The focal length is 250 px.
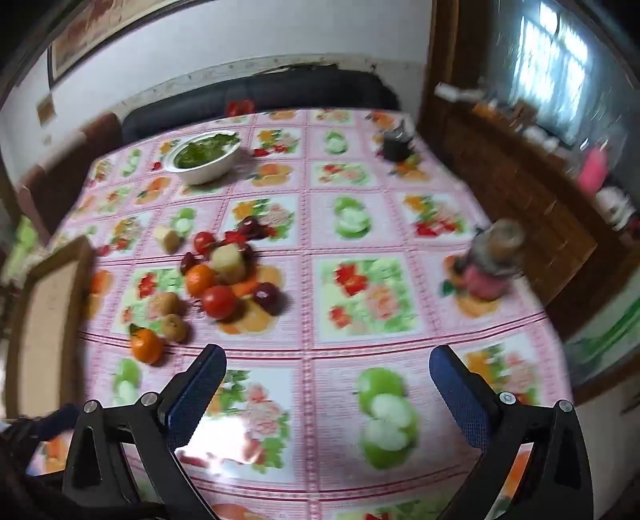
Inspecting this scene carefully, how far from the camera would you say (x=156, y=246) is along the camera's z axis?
0.935ft

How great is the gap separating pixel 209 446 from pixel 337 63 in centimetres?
180.5

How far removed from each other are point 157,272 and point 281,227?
0.567 feet

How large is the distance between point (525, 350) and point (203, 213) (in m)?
0.451

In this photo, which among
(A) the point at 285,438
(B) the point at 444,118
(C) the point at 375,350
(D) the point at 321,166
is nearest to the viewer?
(A) the point at 285,438

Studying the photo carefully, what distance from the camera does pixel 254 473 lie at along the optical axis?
0.443ft

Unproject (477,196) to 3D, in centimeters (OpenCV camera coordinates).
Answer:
(66.2, -34.8, 89.7)

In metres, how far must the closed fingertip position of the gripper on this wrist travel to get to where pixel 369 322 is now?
0.106

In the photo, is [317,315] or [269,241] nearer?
[317,315]

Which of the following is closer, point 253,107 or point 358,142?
point 358,142

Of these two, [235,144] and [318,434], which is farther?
[235,144]

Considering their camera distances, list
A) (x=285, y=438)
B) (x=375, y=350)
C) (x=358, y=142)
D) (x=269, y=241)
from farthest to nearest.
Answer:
(x=358, y=142) → (x=269, y=241) → (x=375, y=350) → (x=285, y=438)

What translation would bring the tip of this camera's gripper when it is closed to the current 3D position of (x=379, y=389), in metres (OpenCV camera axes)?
(0.043, 0.057, 0.055)

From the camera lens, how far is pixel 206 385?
82mm

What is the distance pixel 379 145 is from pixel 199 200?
0.378 metres

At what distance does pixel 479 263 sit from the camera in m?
0.206

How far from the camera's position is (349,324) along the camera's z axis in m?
0.225

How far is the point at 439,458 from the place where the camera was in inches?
5.49

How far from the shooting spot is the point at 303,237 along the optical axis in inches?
11.70

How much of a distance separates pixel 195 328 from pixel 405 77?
1749 mm

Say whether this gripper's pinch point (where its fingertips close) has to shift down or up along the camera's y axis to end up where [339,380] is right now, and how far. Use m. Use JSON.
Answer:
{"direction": "down", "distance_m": 0.050}

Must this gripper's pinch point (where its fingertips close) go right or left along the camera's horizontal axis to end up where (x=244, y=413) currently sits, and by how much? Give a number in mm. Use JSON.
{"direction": "left", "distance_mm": 67}

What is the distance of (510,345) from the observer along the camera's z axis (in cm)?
19.9

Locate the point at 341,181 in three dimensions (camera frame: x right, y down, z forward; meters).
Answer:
(0.025, -0.152, 0.377)

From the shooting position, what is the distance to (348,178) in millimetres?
385

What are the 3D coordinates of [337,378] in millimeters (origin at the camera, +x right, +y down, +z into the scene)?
(9, 85, 191)

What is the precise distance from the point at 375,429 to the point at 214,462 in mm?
130
